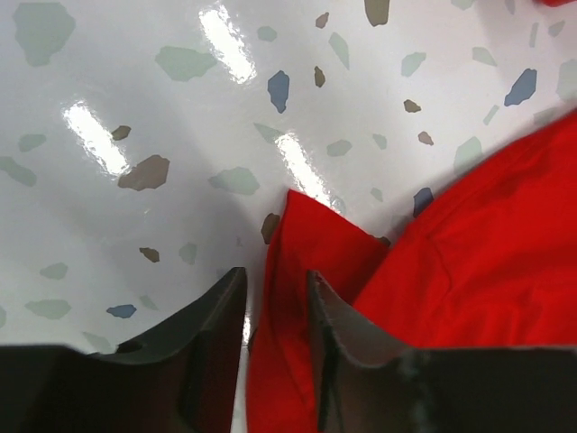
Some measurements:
Input: How far off is the spot at (517, 122) from whoever took this picture? Round it.
Output: 17 centimeters.
Input: Please determine how far apart the spot at (288, 404) and the spot at (389, 218) are. Round it.
Output: 11 centimeters.
Input: depth of the spot at (389, 218)
Round it.
Output: 17 centimeters.
Input: Along the camera's depth axis, how much farther is the spot at (288, 404) than the spot at (205, 78)? Round it.
Output: 4 centimeters.
Input: Tell me how far into the scene the spot at (83, 299) sits, measured from the camera. Round it.
Output: 14 centimeters.
Input: Between the spot at (367, 260) and the spot at (517, 122), what's the distance? Round it.
Output: 10 centimeters.
